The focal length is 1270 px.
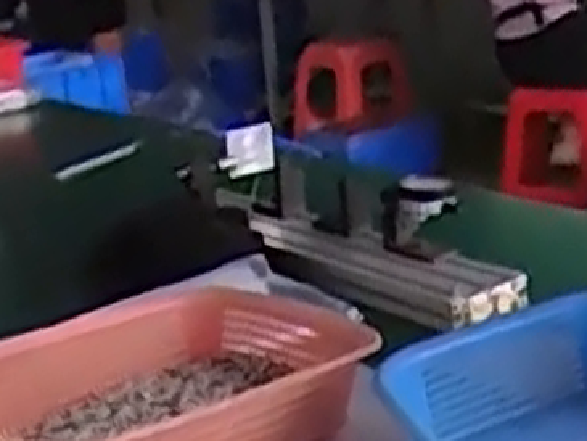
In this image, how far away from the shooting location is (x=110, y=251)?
4.315ft

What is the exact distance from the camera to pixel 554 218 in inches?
45.51

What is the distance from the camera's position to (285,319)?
3.255ft

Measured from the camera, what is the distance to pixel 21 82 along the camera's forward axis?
2.099 meters

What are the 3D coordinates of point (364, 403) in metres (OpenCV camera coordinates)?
(0.051, 0.131, 0.903)

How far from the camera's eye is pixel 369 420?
89.8cm

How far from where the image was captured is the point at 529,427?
0.831m

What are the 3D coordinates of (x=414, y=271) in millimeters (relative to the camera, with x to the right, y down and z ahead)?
(110, 46, 1151)

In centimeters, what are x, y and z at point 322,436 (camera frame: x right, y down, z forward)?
(2.0, 14.9, 86.1)

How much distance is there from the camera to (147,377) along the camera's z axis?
3.110 ft

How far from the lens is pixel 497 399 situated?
84.3 centimetres

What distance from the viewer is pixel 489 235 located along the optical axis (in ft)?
3.826
